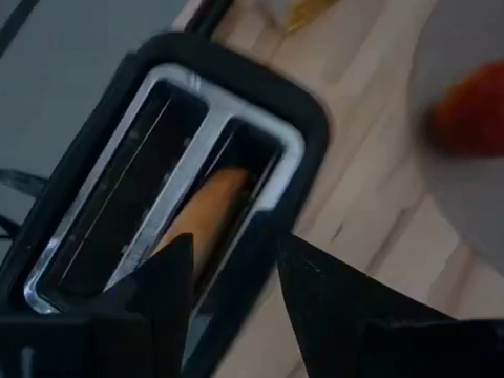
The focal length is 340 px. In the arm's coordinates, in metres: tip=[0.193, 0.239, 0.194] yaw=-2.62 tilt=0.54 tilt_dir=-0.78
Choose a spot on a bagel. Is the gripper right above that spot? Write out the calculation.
Bagel: pixel (209, 210)
Spot straight below the gripper: (250, 250)
Gap right in the picture ≈ -0.019 m
Gap up in the picture ≈ 0.019 m
Picture right, in the arm's axes = (cos(yaw), sin(yaw)) = (cos(-2.62), sin(-2.62)) = (-0.867, -0.498)
Picture up, in the arm's axes = (-sin(yaw), cos(yaw)) = (0.498, -0.867)
Move = gap right × picture right + gap up × picture up = -0.019 × (-0.867, -0.498) + 0.019 × (0.498, -0.867) = (0.026, -0.007) m
Goal = tip + move = (0.193, 0.239) + (0.026, -0.007) = (0.219, 0.232) m
Distance to move = √(0.026² + (-0.007)²) = 0.027 m
Lined up (within 0.02 m)? 0.027 ≥ 0.02, so no
